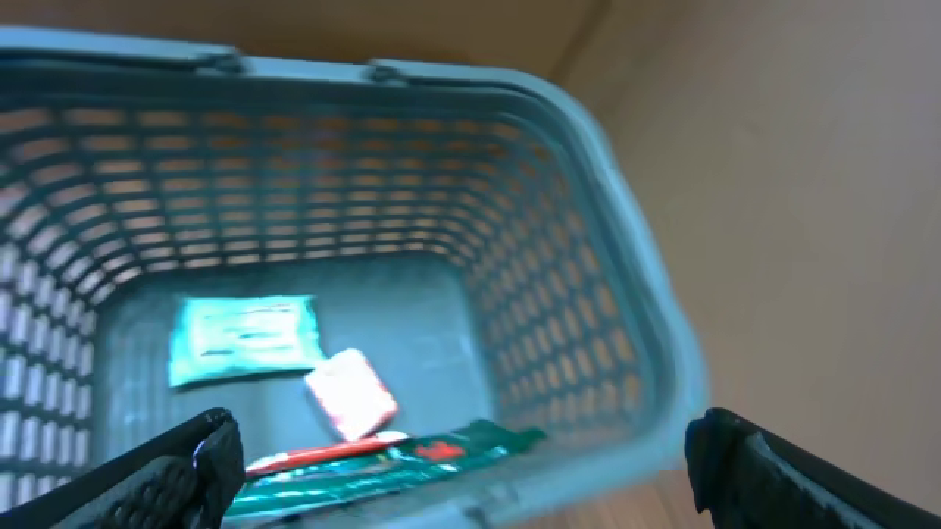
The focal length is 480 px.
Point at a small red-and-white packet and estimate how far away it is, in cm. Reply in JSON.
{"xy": [350, 394], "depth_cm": 44.4}
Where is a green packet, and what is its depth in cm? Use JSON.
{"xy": [243, 338], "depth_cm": 43.0}
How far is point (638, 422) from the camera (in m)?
0.306
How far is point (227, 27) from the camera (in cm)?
48.4
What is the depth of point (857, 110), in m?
0.424
